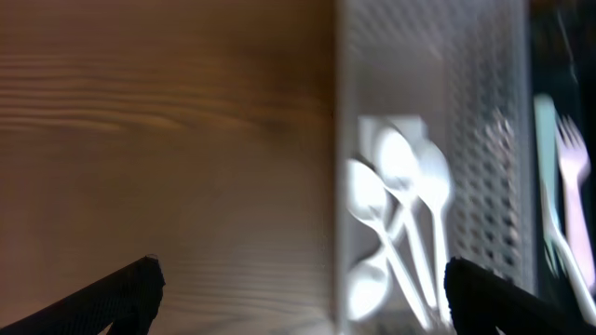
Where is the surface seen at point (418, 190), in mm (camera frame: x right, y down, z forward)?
(114, 21, 291)

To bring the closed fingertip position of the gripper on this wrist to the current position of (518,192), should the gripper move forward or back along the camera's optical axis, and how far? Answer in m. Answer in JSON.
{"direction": "forward", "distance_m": 0.126}

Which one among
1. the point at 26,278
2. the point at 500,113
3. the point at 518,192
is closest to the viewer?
the point at 518,192

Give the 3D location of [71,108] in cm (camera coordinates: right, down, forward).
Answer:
(-22.7, -5.9, 29.6)

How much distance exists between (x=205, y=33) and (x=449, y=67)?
9.59 inches

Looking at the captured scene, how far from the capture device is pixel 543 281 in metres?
0.28

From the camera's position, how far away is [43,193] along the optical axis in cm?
29.2

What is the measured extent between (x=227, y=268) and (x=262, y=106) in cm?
16.0

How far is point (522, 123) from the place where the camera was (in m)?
0.24

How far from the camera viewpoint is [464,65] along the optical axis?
0.29 metres

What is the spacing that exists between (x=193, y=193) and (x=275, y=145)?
0.09 metres

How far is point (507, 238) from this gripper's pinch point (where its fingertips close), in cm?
20.4

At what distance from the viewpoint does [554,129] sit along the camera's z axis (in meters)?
0.28

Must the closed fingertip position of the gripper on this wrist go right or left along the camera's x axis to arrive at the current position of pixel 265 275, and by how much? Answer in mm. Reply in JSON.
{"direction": "left", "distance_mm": 32}

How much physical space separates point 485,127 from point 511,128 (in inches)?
0.89

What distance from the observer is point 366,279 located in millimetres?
288

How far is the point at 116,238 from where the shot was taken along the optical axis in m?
0.29

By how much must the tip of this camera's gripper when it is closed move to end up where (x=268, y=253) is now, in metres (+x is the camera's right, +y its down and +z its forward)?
(-0.030, 0.048, 0.195)

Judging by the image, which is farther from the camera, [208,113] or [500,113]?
[208,113]

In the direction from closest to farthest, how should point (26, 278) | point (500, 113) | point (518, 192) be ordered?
point (518, 192) → point (500, 113) → point (26, 278)

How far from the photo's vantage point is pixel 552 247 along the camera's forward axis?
0.908 ft

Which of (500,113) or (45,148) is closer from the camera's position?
(500,113)

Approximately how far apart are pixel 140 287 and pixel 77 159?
273 millimetres

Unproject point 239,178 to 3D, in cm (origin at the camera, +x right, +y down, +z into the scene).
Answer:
(-5.9, 1.0, 29.3)

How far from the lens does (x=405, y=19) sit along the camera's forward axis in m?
0.30

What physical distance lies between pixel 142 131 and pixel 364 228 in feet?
0.77

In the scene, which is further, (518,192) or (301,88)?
(301,88)
